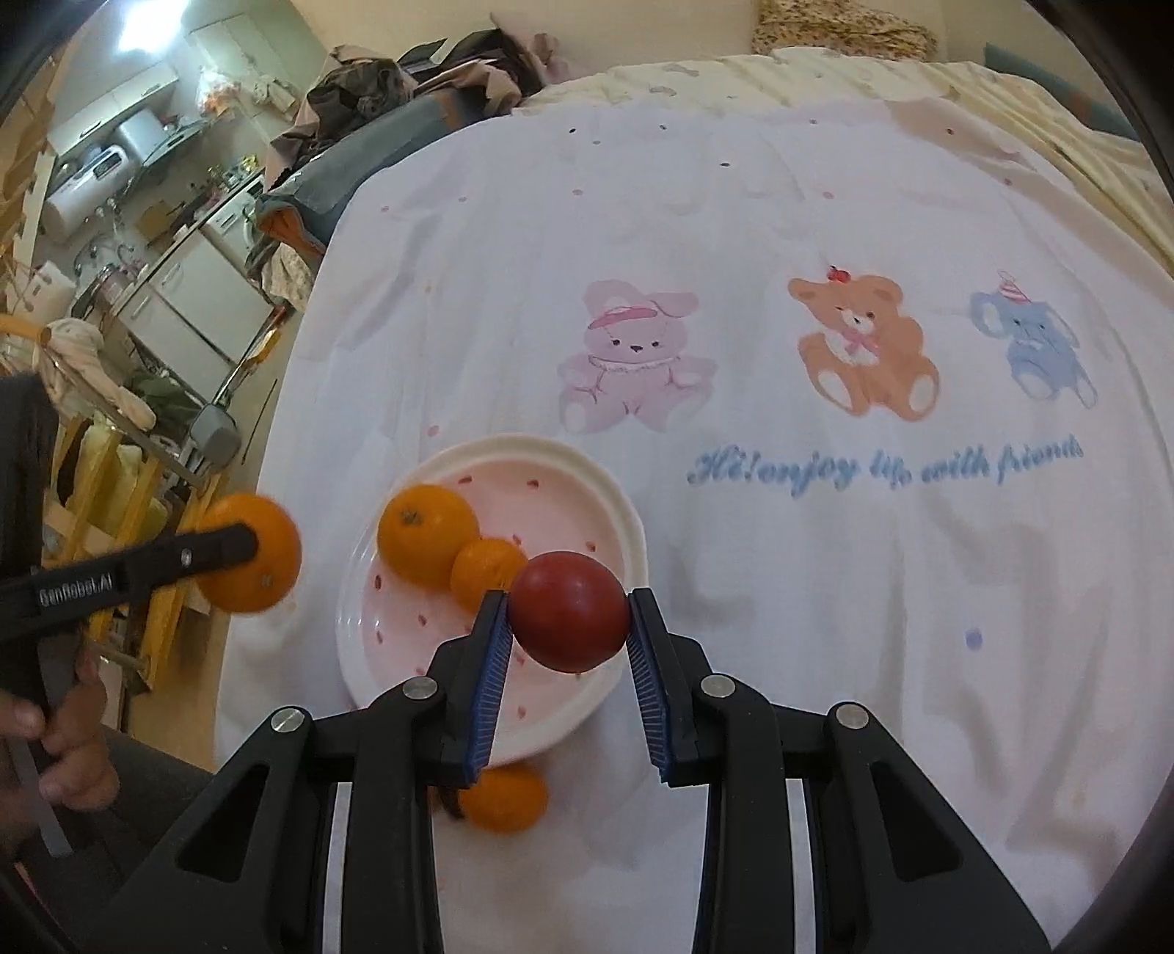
The nearer to the camera, of the tomato near (x=569, y=614) and the white printed cloth, is the tomato.
To fit around the tomato near (x=569, y=614), the fingers should spread 1.3 inches.
